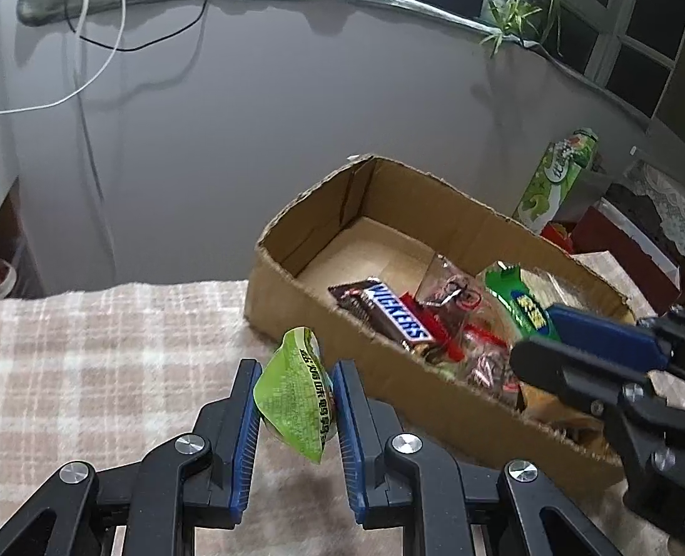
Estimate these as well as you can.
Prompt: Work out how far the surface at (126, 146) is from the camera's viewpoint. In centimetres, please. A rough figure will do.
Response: 50 centimeters

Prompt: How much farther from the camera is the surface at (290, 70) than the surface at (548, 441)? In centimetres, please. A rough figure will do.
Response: 37 centimeters

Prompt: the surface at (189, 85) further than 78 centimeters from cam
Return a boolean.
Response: false

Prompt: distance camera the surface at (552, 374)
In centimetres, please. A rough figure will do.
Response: 12 centimeters

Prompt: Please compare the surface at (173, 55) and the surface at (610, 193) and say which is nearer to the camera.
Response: the surface at (173, 55)

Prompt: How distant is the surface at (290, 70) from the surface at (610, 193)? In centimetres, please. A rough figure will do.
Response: 91 centimeters

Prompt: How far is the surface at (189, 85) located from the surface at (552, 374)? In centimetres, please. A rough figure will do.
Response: 56 centimeters

